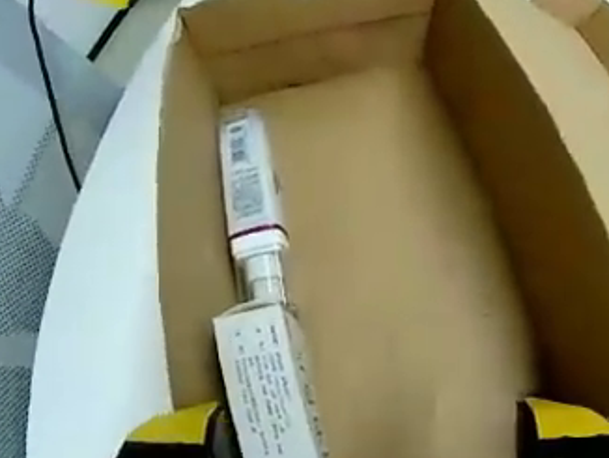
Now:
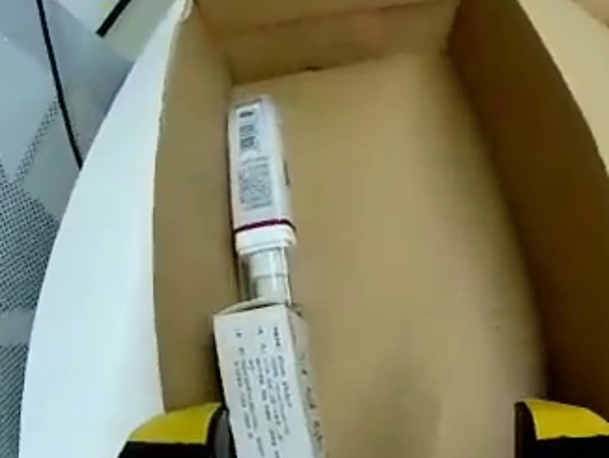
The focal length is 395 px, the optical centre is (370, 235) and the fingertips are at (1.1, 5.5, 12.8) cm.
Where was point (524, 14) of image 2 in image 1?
[490, 23]
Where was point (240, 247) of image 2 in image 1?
[236, 252]
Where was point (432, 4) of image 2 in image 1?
[405, 18]
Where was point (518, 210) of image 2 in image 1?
[500, 213]
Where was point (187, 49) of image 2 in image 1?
[180, 68]
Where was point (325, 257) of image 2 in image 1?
[316, 261]
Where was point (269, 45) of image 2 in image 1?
[253, 65]
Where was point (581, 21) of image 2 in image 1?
[548, 26]
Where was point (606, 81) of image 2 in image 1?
[574, 82]
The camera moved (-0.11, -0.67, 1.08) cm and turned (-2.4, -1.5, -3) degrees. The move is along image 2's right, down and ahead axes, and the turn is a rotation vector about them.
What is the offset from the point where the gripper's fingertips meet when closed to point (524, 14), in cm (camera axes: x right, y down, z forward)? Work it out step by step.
Match in image 1: (490, 23)
Lens distortion: too large to triangulate
Depth ≈ 14.5 cm
Right of the camera ≈ 6.8 cm
Down from the camera ≈ -9.8 cm
From the fingertips = (right, down, depth) − fingertips = (6.8, -9.8, 14.5) − (1.1, 5.5, 12.8) = (5.7, -15.3, 1.7) cm
Between the fingers? no
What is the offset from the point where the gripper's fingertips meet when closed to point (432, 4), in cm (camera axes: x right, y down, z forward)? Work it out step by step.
Match in image 1: (405, 18)
Lens distortion: too large to triangulate
Depth ≈ 19.9 cm
Right of the camera ≈ 3.6 cm
Down from the camera ≈ -13.4 cm
From the fingertips = (right, down, depth) − fingertips = (3.6, -13.4, 19.9) − (1.1, 5.5, 12.8) = (2.5, -18.9, 7.1) cm
Between the fingers? no
